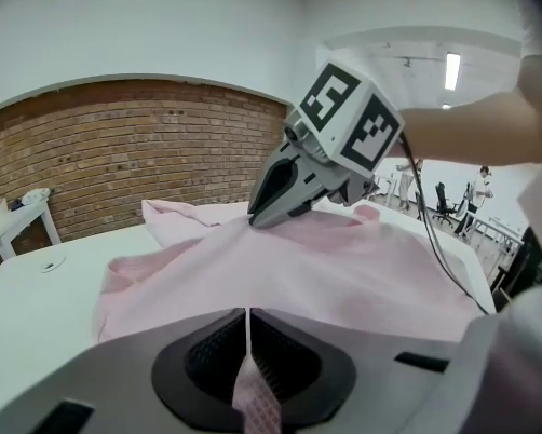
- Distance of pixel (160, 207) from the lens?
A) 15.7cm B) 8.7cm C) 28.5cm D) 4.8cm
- C
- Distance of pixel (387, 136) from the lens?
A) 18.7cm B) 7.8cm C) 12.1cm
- C
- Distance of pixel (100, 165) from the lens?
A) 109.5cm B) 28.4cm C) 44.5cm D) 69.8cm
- D
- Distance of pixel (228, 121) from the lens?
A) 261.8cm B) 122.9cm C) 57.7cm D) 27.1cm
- B
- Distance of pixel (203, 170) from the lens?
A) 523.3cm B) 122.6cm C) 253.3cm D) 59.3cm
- B
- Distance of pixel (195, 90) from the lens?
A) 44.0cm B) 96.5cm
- B
